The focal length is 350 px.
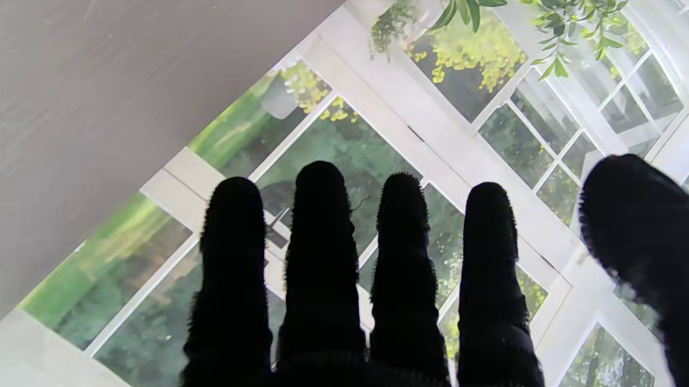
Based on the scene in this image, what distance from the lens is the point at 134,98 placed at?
0.296 m

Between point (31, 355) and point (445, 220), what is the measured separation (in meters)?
0.627

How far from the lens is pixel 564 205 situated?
667 mm

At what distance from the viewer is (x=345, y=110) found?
0.562 m

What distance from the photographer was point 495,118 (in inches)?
24.66

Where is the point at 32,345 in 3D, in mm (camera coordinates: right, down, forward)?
(-410, 200, 497)

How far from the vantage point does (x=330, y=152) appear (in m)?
0.559

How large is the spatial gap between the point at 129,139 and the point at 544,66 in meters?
0.696

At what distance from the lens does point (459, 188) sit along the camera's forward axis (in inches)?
24.29

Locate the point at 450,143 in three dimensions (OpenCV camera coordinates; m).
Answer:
(0.191, -0.090, 0.608)

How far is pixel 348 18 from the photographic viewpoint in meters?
0.552

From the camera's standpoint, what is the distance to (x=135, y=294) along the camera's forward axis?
20.39 inches

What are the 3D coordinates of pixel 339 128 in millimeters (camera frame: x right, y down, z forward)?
(-7, -105, 561)

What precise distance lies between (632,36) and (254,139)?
2.652ft

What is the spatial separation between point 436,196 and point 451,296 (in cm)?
18.2

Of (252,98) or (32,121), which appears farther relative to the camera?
(252,98)

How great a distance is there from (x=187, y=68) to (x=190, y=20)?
0.061 m

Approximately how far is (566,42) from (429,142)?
0.367m

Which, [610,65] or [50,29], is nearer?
[50,29]

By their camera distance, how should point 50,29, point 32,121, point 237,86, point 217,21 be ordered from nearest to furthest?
point 50,29
point 32,121
point 217,21
point 237,86

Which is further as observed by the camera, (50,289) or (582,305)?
(582,305)

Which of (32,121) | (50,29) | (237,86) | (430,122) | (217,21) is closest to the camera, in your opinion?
(50,29)

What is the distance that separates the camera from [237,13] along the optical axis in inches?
12.41
